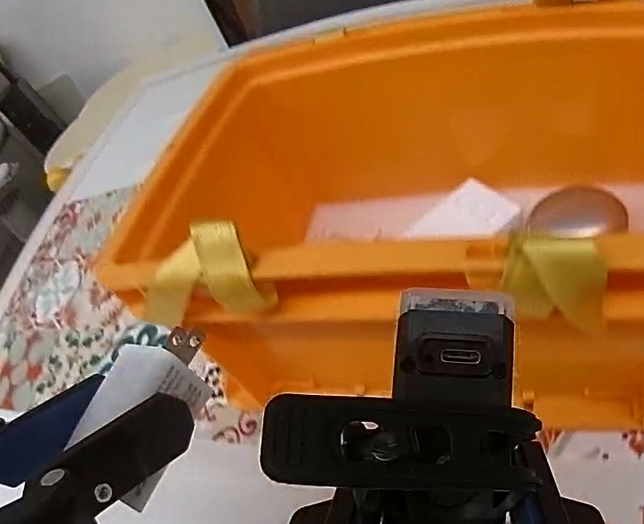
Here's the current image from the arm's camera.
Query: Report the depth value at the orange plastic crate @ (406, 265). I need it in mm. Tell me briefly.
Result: Estimated at 182 mm.
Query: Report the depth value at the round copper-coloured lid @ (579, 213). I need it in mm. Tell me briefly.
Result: Estimated at 298 mm.
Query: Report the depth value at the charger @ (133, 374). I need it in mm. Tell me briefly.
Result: Estimated at 161 mm.
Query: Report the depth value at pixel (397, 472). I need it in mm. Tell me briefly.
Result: Estimated at 86 mm.
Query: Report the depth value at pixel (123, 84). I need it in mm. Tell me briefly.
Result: Estimated at 1742 mm.
